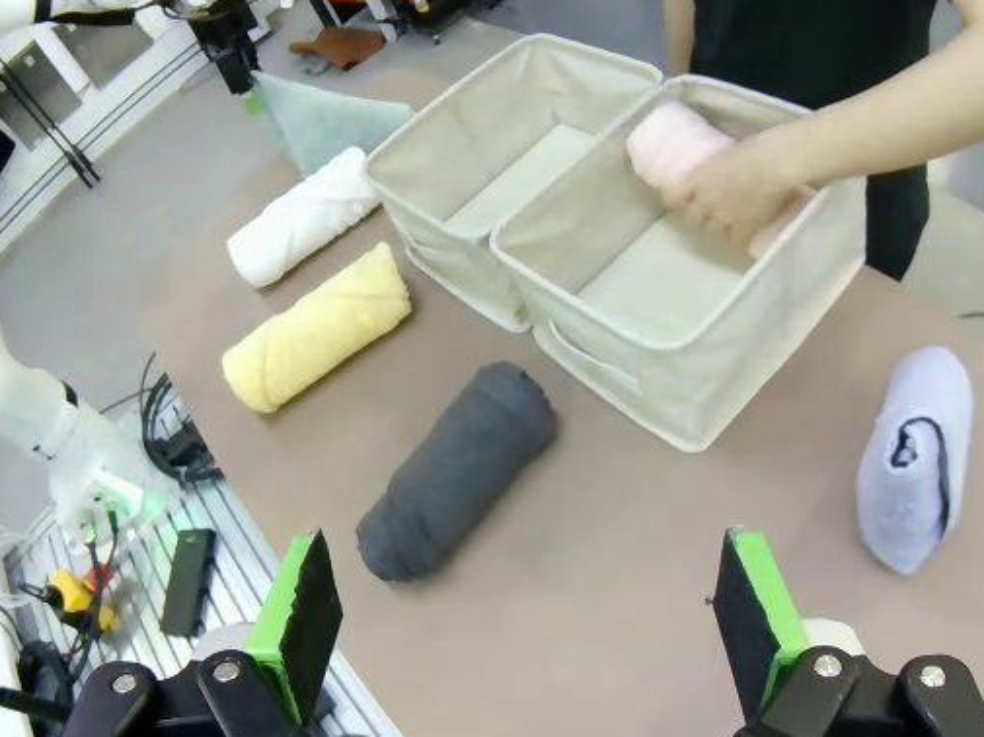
> What is the length of the dark grey roll at (499, 424) at its widest or tallest, whichever is longer (metres)? Tell me briefly.
Around 0.209 meters, longest side.
> I'm about to grab the dark grey roll at (499, 424). How wide is it (metres)? Tell me briefly.
Close to 0.076 meters.
> So how far away from us is the dark grey roll at (499, 424) in this picture (metres)? Tell me briefly.
0.579 meters.
> Tell me the distance from the camera to the white roll at (336, 195). Measure in metres. Tell me briefly.
0.857 meters.
